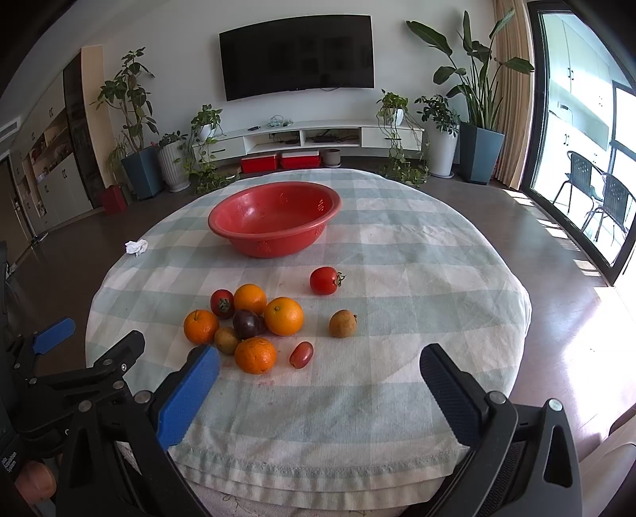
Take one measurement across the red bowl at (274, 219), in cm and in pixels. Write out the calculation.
Real size ≈ 17.0 cm
Edges: (211, 230), (340, 209)
Size in pixels = √((340 - 211)² + (230 - 209)²) = 131 px
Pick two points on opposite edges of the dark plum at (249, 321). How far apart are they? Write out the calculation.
Real size ≈ 2.9 cm
Edges: (233, 327), (262, 318)
Size in pixels = √((262 - 233)² + (327 - 318)²) = 30 px
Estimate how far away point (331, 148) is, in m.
2.013
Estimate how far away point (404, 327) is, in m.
0.238
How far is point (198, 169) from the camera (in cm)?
191.1
